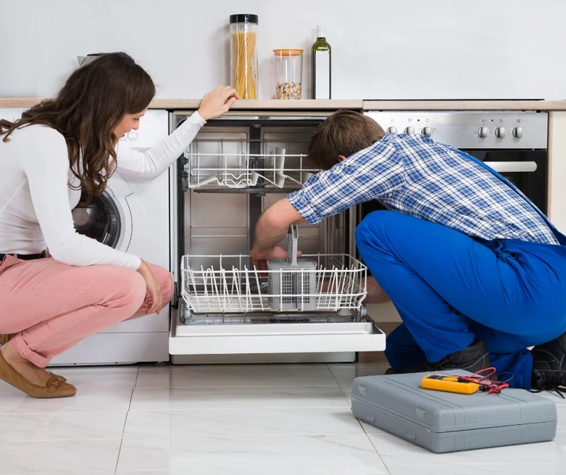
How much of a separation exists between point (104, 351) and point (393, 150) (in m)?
1.34

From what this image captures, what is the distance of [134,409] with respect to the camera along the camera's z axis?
227 cm

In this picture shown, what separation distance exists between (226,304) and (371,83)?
1.43m

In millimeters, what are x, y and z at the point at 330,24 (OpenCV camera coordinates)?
(221, -988, 3424)

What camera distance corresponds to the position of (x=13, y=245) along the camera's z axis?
235 centimetres

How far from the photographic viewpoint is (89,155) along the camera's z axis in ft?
7.46

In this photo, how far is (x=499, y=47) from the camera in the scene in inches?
139

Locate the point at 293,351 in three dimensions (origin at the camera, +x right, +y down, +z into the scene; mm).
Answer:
(33, 359, 2328)

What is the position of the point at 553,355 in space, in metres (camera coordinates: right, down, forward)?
(0.89, 0.39, 2.43)

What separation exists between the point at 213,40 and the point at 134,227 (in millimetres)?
1115

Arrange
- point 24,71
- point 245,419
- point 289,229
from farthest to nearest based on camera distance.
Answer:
point 24,71 → point 289,229 → point 245,419

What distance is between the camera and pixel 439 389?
202cm

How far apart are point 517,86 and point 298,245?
1340mm

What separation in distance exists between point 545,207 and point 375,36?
1.16 metres

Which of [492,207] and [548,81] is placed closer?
[492,207]

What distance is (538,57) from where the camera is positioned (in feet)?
11.6

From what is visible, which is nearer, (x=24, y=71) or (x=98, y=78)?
(x=98, y=78)

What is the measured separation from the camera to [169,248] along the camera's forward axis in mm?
2750

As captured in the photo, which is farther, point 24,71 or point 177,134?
point 24,71

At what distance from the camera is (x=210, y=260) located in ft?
10.4

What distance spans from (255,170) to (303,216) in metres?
0.54

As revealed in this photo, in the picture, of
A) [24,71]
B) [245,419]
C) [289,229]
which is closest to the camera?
[245,419]

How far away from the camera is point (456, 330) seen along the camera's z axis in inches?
91.7
